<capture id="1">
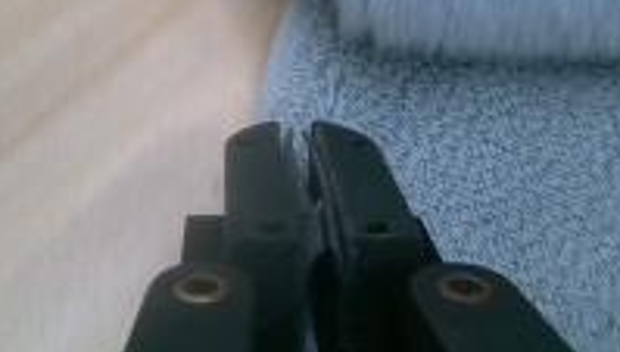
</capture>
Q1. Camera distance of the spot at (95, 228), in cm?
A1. 12.1 cm

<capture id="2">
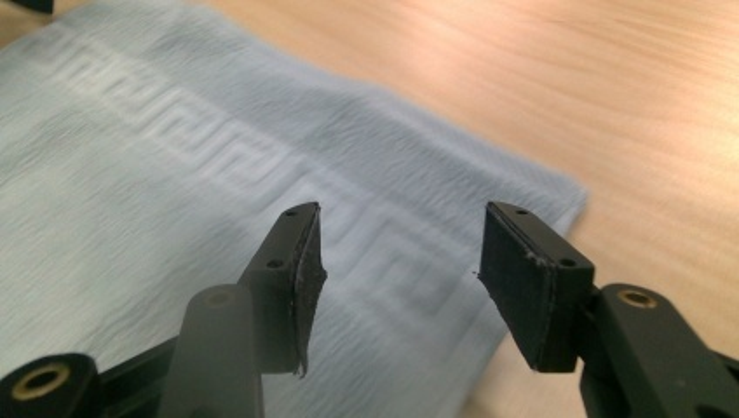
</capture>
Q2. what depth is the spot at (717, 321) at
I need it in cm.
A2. 12.8 cm

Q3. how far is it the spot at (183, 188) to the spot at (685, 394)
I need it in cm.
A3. 17.9 cm

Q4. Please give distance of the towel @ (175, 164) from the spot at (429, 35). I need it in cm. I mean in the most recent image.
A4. 15.8 cm

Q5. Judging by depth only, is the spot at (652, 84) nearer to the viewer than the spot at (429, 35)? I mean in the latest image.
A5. Yes

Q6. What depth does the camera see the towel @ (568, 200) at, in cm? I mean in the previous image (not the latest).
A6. 13.4 cm

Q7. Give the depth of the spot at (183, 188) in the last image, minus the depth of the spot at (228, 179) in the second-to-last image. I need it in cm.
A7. 8.2 cm

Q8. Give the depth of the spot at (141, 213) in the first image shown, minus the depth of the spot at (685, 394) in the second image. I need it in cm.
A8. 7.7 cm

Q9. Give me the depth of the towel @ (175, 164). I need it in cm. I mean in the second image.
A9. 18.2 cm

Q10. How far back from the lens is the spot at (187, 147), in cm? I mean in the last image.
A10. 18.7 cm

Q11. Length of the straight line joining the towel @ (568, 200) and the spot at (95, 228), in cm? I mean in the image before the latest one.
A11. 8.8 cm

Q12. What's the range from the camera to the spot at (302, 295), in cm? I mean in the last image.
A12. 7.6 cm

